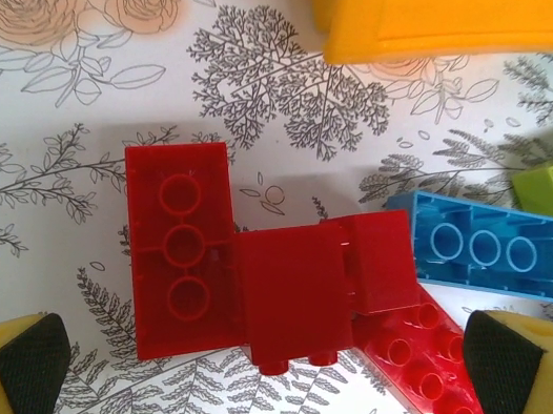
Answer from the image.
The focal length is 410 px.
1. Given the gripper's current pointing direction, how far ahead of the fingertips is the blue brick near (x=471, y=245) (centimeters)?
approx. 5.3 cm
2. Moving forward 4 cm along where it's aimed, does the hand stay short of the light green lego near (x=551, y=189)?
yes
3. Would you need to slide right to line up with the blue brick near (x=471, y=245)?
yes
